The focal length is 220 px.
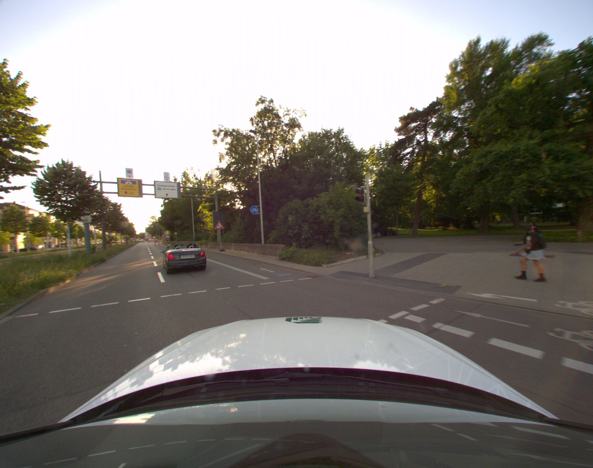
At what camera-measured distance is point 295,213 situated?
13.5 m

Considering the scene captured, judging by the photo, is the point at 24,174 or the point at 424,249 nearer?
the point at 24,174

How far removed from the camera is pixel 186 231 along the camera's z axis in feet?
155

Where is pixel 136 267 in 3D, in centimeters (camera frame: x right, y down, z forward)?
(-962, 202, 1298)

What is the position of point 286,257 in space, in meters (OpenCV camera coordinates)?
(-0.76, 1.32, 12.12)

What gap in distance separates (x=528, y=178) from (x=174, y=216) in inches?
2211

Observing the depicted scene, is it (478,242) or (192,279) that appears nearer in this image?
(192,279)

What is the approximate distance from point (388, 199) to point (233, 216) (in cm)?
1935

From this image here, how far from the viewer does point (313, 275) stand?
885 centimetres

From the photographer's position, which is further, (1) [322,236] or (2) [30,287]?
(1) [322,236]

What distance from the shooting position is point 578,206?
16.0 metres

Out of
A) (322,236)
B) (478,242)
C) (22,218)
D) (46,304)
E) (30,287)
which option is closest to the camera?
(46,304)

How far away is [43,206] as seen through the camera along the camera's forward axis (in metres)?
14.4

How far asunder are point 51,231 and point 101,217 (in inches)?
1254

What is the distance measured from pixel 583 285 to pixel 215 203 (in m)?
28.2

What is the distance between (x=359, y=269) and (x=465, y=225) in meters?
52.5

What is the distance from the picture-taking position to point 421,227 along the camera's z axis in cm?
7135

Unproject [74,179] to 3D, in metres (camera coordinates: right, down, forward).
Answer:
(-14.53, -3.36, 14.28)

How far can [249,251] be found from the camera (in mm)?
16905

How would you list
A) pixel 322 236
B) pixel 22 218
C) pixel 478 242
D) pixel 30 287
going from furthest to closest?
pixel 22 218 > pixel 478 242 > pixel 322 236 > pixel 30 287

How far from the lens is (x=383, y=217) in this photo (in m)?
42.3

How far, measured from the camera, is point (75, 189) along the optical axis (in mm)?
14772

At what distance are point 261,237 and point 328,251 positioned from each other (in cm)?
760
